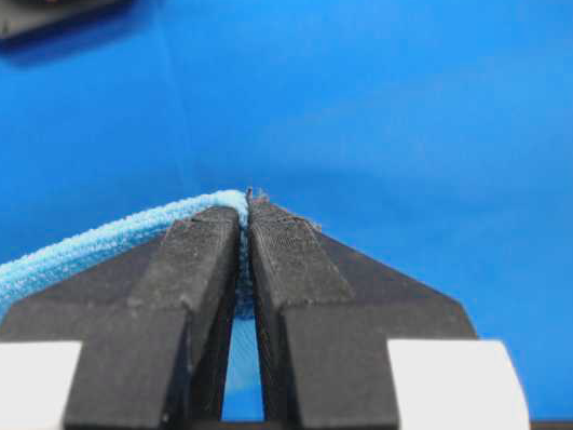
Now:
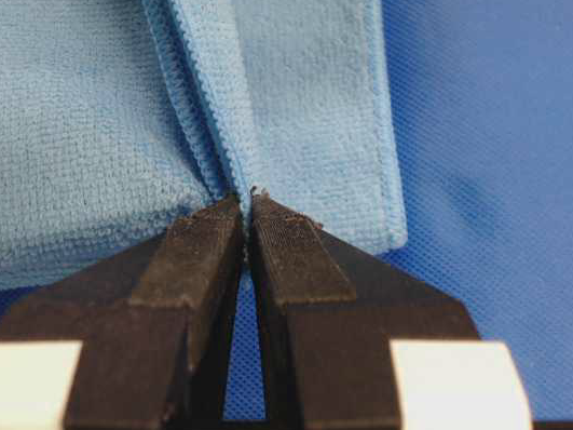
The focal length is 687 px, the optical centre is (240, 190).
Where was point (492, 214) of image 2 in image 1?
out of view
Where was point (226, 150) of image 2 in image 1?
out of view
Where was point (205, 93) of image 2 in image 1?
out of view
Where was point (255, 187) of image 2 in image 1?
moved
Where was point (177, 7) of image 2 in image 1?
out of view
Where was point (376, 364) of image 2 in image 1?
on the gripper
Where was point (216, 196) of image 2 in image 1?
moved
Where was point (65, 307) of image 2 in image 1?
on the gripper
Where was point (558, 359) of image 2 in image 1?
out of view
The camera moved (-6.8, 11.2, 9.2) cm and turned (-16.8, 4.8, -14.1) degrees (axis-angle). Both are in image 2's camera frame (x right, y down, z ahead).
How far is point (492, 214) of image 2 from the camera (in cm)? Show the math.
Match in image 1: out of view, so can't triangulate
Depth ≈ 16.3 cm
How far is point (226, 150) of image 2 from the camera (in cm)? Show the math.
Match in image 1: out of view, so can't triangulate
Depth ≈ 14.7 cm
